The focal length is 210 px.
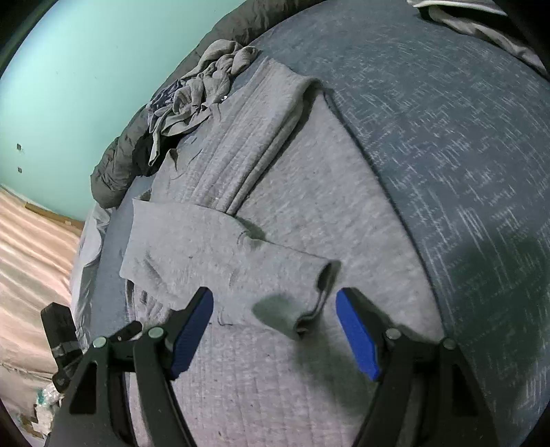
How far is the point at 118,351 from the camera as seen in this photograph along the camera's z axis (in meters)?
0.060

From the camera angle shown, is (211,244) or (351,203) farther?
(211,244)

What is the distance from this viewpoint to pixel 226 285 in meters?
0.173

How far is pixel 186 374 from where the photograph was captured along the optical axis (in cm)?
17.8

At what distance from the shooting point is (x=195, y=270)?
21.1cm

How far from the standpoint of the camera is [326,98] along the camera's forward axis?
0.182 metres

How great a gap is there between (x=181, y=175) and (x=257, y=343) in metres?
0.333

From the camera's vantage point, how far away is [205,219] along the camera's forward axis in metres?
0.224

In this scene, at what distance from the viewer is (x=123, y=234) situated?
1.994ft

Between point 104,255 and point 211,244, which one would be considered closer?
point 211,244

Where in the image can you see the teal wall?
[86,69]

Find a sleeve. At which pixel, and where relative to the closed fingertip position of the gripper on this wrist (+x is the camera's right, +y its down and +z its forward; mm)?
(227, 254), offset (-43, -19, 56)

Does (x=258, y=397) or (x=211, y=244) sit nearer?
(x=258, y=397)

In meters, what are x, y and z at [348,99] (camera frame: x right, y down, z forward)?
(0.075, -0.136, 0.171)

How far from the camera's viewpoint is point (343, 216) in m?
0.126

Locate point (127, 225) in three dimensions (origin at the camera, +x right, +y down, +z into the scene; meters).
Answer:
(-0.511, -0.034, 0.605)

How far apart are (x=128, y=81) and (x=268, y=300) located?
1.284m

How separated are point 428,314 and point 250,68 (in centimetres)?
57.1

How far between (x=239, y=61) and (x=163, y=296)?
0.563 meters
